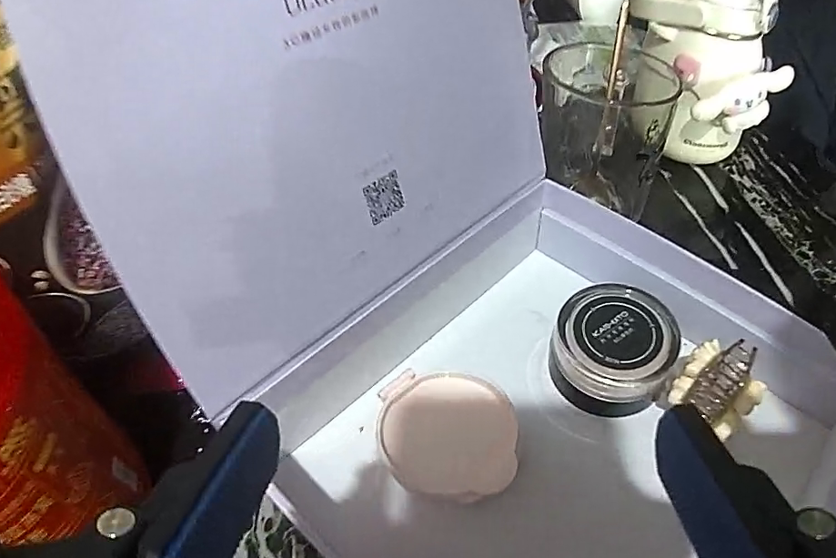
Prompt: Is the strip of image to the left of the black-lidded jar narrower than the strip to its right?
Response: no

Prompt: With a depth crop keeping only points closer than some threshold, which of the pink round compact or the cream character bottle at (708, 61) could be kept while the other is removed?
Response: the pink round compact

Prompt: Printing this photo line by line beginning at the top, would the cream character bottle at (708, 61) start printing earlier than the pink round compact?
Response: yes

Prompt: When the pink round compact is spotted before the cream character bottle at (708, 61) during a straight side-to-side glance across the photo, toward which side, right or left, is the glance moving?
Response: right

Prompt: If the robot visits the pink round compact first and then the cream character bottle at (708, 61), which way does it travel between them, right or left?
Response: right

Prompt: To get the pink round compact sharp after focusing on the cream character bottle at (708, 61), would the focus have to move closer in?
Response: yes

